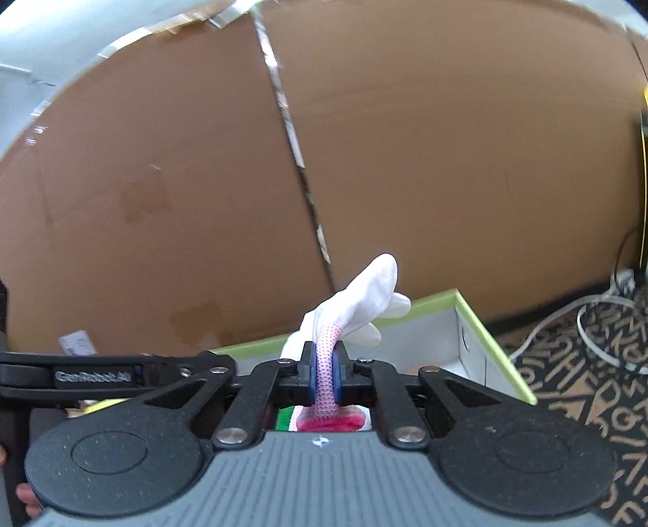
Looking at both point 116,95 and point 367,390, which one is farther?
point 116,95

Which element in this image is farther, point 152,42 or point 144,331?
point 144,331

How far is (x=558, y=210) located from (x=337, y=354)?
35.3 cm

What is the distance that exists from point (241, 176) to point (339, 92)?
0.129m

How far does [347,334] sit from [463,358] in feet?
0.680

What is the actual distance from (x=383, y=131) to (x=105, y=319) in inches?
16.20

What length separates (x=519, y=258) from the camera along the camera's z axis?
30.6cm

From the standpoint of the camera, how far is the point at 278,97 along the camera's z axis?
25.7 centimetres

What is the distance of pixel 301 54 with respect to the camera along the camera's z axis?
0.796 ft

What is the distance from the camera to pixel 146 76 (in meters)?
0.239

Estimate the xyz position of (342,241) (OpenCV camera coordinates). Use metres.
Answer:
(0.022, -0.033, 0.303)

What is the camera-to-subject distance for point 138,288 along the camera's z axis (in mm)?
318

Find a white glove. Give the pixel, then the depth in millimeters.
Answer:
(357, 302), 148 millimeters

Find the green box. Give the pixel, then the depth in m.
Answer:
(478, 324), 0.224 m

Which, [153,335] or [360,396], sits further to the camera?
[153,335]

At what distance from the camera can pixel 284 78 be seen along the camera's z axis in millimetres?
251

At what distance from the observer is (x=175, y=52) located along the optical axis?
23.3cm

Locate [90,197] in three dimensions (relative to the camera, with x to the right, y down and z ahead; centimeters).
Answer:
(-27.9, -9.3, 27.9)

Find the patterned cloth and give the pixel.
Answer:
(587,405)

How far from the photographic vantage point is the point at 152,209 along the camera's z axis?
0.290 meters
